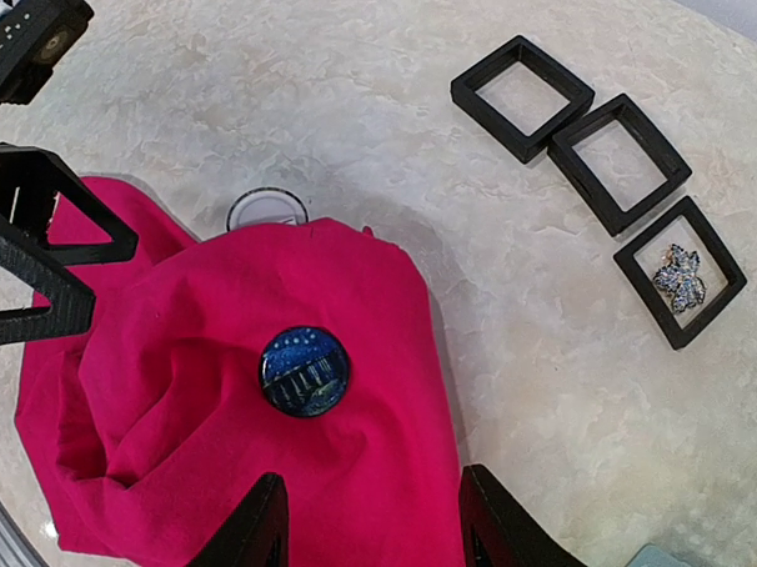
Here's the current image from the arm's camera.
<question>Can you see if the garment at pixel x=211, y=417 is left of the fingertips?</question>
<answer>Yes</answer>
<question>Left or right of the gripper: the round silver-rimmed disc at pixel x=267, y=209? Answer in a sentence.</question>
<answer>To reach the round silver-rimmed disc at pixel x=267, y=209, the hand has to go left.</answer>
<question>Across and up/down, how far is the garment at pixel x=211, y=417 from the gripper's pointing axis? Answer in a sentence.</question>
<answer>The in-plane displacement from the gripper axis to the garment at pixel x=211, y=417 amounts to 0.067 meters left and 0.042 meters down.</answer>
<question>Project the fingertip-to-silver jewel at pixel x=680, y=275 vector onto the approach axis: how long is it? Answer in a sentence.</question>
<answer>The gripper's remaining advance to be level with the silver jewel at pixel x=680, y=275 is 0.121 meters.</answer>
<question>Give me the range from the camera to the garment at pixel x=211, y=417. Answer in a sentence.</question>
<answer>Relative to the camera, the garment at pixel x=211, y=417 sits at a depth of 0.168 meters.</answer>
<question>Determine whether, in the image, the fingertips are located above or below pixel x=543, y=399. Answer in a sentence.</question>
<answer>In the image, the fingertips are below pixel x=543, y=399.</answer>
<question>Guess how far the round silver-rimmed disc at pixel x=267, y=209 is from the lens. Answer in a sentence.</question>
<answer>The round silver-rimmed disc at pixel x=267, y=209 is at a depth of 0.275 meters.</answer>
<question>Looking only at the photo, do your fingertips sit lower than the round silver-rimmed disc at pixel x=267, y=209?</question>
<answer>Yes.</answer>
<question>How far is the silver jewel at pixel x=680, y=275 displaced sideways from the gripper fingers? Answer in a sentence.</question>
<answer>In the left-right direction, the silver jewel at pixel x=680, y=275 is displaced from the claw by 0.187 meters right.</answer>
